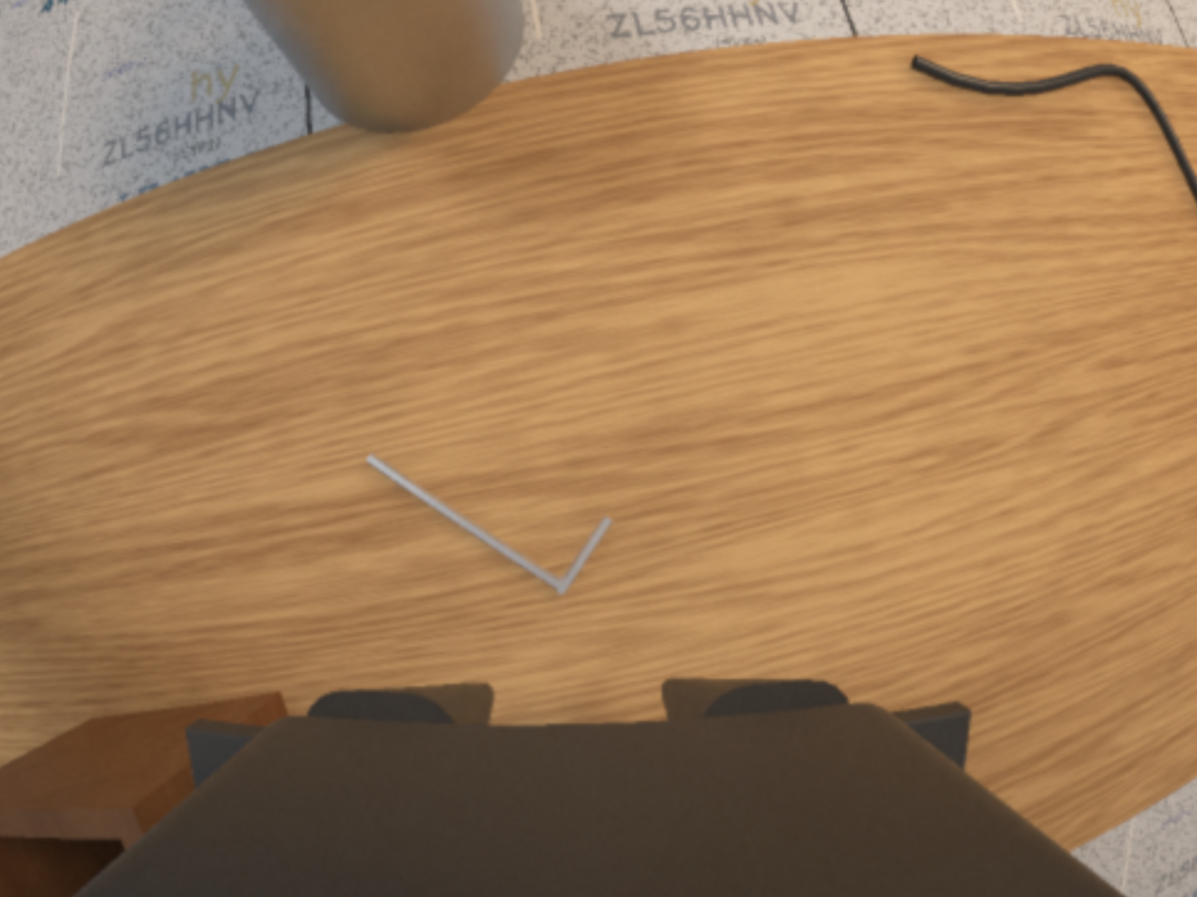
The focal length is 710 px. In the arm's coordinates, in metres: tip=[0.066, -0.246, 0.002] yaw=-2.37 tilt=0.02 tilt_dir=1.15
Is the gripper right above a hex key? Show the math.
Hex key: at (491, 538)
Going straight down, the gripper lands at: (578, 652)
Error right in the picture ≈ -0.021 m
Error up in the picture ≈ 0.032 m
Picture right, in the arm's axes = (cos(yaw), sin(yaw)) = (cos(-2.37), sin(-2.37)) = (-0.717, -0.697)
Picture up, in the arm's axes = (-sin(yaw), cos(yaw)) = (0.697, -0.717)
Move = error right × picture right + error up × picture up = -0.021 × (-0.717, -0.697) + 0.032 × (0.697, -0.717) = (0.037, -0.008) m
Goal = tip + move = (0.066, -0.246) + (0.037, -0.008) = (0.103, -0.254) m
Length of the move = √(0.037² + (-0.008)²) = 0.038 m
Lined up (within 0.02 m)? 0.038 ≥ 0.02, so no
